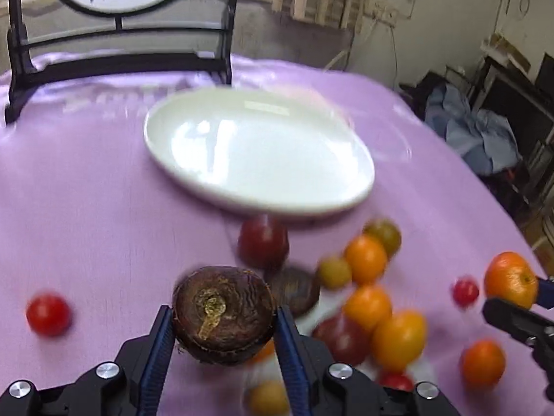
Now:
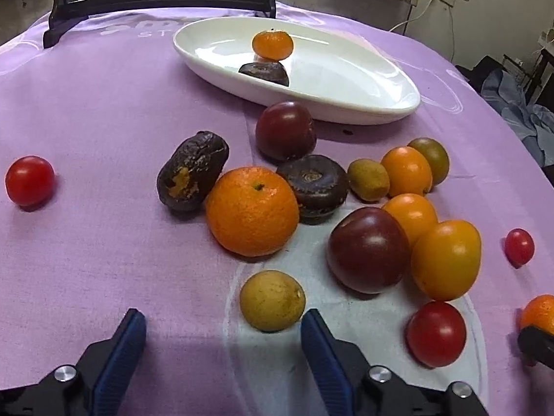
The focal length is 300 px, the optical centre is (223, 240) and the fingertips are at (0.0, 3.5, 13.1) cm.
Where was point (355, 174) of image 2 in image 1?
[324, 275]
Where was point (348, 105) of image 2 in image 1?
[312, 205]
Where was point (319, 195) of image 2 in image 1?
[298, 302]
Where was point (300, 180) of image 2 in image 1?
[282, 291]
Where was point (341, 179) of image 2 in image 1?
[313, 284]
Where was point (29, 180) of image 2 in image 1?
[50, 316]
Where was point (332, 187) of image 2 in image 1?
[307, 293]
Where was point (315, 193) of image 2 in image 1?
[295, 301]
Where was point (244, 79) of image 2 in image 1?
[220, 191]
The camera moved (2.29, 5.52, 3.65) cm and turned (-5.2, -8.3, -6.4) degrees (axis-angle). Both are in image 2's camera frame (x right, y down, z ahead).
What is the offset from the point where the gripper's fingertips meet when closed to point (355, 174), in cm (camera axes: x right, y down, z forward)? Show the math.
Match in image 1: (324, 275)
Lens distortion: too large to triangulate
Depth by eye ≈ 16.7 cm
Right of the camera ≈ 8.1 cm
Down from the camera ≈ -4.0 cm
From the fingertips = (right, down, depth) - fingertips = (8.1, -4.0, 16.7) - (0.0, 3.5, 13.1) = (8.1, -7.5, 3.6) cm
Between the fingers? no
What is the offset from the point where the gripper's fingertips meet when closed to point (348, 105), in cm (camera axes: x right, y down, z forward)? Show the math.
Match in image 1: (312, 205)
Lens distortion: too large to triangulate
Depth by eye ≈ 17.6 cm
Right of the camera ≈ 8.5 cm
Down from the camera ≈ -9.1 cm
From the fingertips = (right, down, depth) - fingertips = (8.5, -9.1, 17.6) - (0.0, 3.5, 13.1) = (8.5, -12.6, 4.5) cm
Between the fingers? no
